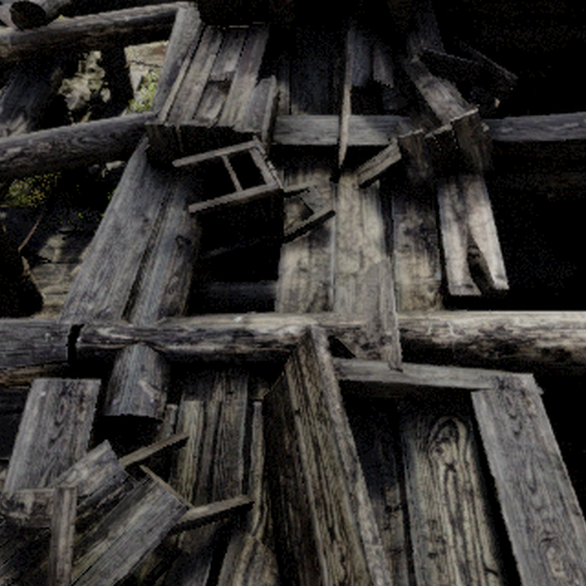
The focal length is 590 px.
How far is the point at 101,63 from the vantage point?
31.9 feet

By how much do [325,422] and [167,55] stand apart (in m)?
4.38

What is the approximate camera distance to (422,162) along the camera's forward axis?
4367 millimetres

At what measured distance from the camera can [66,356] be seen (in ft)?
12.0

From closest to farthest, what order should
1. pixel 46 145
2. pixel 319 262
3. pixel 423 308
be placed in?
pixel 423 308, pixel 319 262, pixel 46 145

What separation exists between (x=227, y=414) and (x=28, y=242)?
5873 millimetres

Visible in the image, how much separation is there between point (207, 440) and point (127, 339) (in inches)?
30.4

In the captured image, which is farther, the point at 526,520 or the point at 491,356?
the point at 491,356

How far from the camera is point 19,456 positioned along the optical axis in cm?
330

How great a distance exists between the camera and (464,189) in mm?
4394

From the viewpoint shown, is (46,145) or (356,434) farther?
(46,145)

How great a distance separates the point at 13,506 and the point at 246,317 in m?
1.55

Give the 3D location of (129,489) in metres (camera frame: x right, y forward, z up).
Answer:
(-0.72, 2.84, -0.85)

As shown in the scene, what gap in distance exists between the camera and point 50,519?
8.31 feet

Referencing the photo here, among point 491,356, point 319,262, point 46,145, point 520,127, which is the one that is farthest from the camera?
point 46,145

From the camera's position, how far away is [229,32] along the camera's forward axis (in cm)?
577

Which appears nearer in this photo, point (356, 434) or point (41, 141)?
point (356, 434)

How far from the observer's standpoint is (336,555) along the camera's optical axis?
8.40 ft

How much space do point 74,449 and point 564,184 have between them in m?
4.37

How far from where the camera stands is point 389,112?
5.14m

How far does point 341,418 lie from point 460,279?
60.0 inches

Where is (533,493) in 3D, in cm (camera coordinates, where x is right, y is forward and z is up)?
(121, 306, -97)

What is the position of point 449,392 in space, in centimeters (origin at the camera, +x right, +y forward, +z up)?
(88, 336, -53)
